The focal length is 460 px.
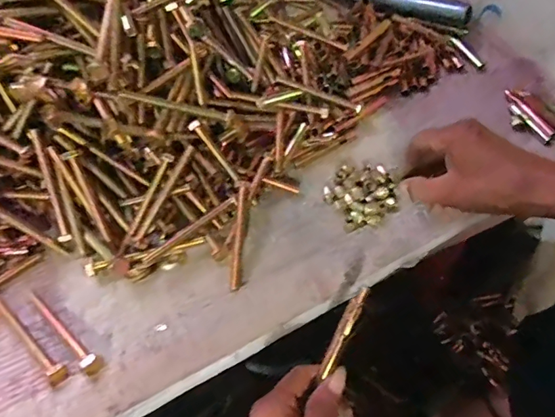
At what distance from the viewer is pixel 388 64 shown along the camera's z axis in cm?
54.3

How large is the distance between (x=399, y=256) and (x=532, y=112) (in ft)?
0.859

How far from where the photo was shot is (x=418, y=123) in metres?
0.558

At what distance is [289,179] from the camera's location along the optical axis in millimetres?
506

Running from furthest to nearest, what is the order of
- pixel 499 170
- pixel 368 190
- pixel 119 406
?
1. pixel 368 190
2. pixel 119 406
3. pixel 499 170

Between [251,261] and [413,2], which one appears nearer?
[251,261]

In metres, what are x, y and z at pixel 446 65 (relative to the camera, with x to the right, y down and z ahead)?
(0.228, -0.192, 0.590)

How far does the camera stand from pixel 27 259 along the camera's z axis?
47.1 centimetres

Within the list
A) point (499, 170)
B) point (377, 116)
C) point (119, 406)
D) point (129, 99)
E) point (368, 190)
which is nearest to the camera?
point (499, 170)

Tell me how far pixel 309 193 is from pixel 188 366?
204 millimetres

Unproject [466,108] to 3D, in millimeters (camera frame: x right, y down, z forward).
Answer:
(242, -128, 560)

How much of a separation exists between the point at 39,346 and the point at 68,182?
0.146 m

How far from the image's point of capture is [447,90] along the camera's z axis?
587 millimetres

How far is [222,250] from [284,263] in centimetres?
6.0

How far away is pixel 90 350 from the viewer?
407mm

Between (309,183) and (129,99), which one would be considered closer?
(129,99)

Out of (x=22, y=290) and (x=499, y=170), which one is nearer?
(x=499, y=170)

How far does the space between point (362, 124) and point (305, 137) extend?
91 millimetres

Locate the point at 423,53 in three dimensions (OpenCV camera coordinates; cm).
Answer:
(19.4, -20.4, 58.1)

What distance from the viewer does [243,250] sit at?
0.451m

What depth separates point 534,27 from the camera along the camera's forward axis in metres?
0.528

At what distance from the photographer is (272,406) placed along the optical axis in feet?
1.112

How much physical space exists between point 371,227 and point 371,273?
0.048 meters
